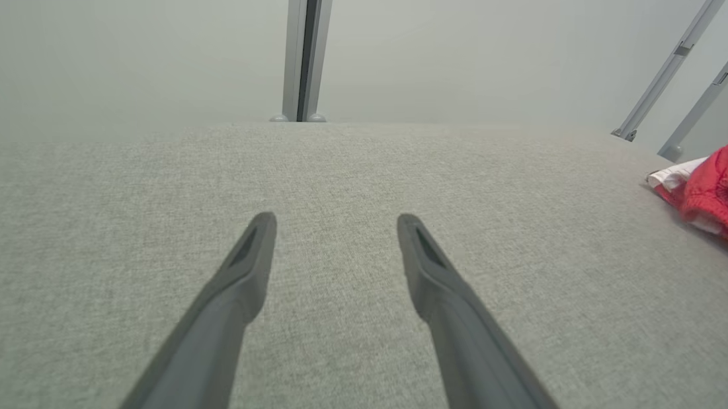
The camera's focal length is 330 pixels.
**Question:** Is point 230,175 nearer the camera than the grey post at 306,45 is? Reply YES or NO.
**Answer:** YES

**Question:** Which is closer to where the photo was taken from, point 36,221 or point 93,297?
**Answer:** Point 93,297

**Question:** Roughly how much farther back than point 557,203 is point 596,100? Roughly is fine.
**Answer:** 68cm

